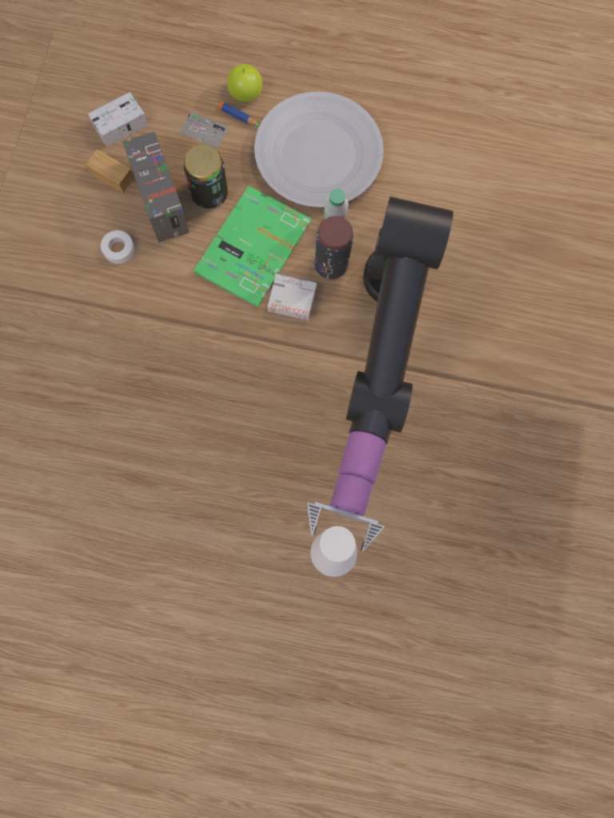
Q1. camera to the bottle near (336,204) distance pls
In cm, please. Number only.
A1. 132

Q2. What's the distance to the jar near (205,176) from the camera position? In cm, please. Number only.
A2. 130

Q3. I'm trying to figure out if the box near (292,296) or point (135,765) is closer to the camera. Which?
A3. box near (292,296)

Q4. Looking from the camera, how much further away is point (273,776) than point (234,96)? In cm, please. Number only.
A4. 39

